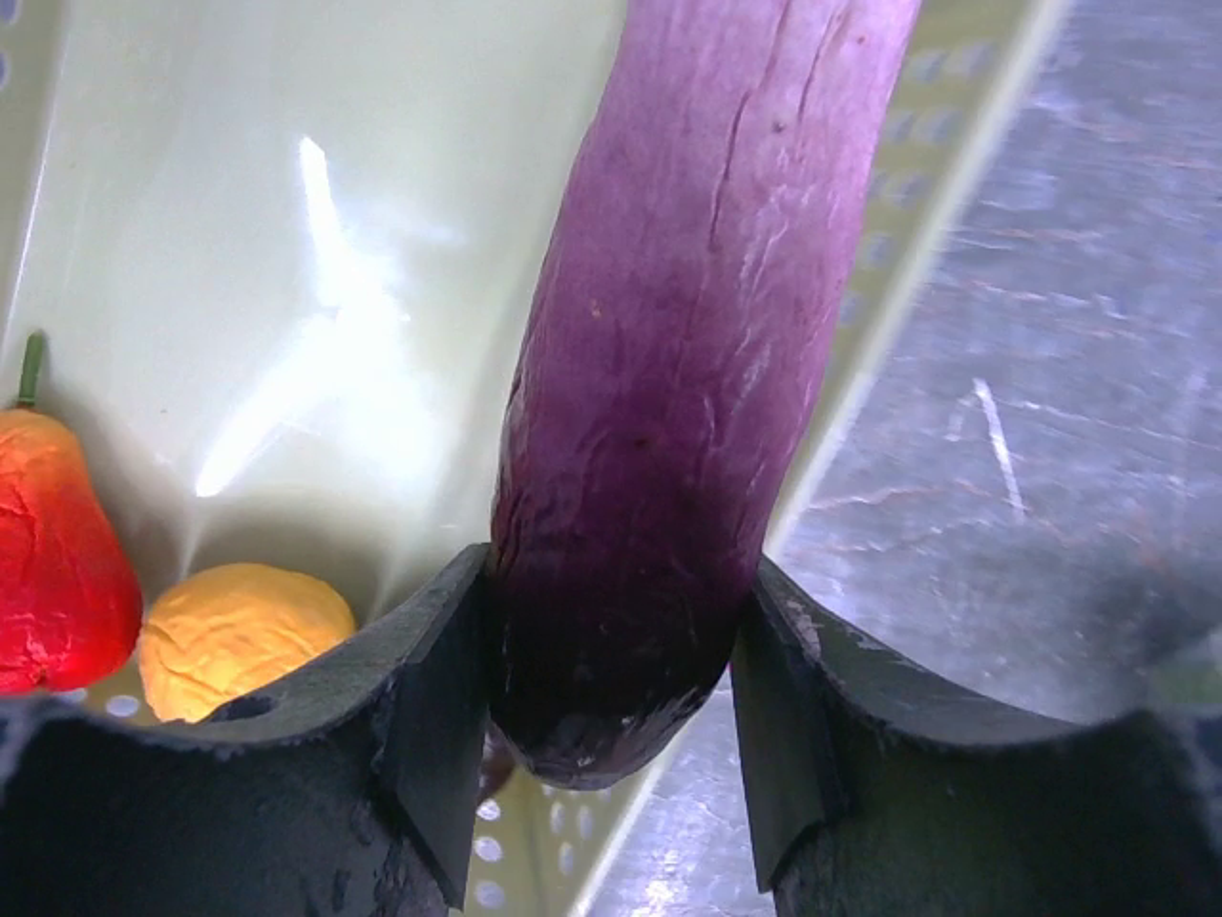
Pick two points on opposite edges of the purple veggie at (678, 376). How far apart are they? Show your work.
Real size ≈ 4.2 cm
Edges: (526, 337), (811, 411)
Apparent size = sqrt((811 - 526)^2 + (411 - 337)^2) = 294 px
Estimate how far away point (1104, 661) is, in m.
0.34
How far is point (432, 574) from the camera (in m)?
0.25
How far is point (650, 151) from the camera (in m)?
0.09
